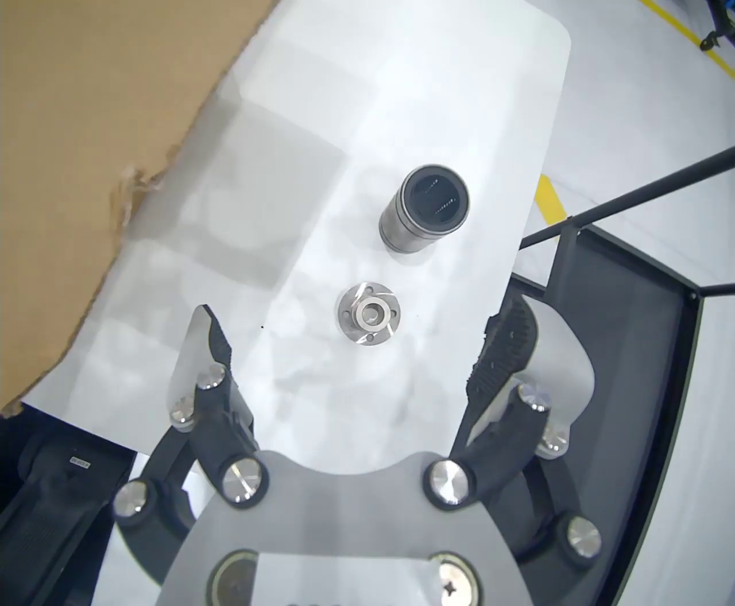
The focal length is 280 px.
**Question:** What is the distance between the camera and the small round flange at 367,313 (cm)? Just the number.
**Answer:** 24.6

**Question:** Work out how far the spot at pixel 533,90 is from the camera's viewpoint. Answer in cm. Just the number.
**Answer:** 29.7

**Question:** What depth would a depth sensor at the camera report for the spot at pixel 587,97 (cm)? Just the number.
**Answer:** 115.0

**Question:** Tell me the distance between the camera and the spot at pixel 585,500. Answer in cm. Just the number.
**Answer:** 48.0

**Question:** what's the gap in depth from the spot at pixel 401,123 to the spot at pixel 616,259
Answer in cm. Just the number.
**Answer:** 27.3

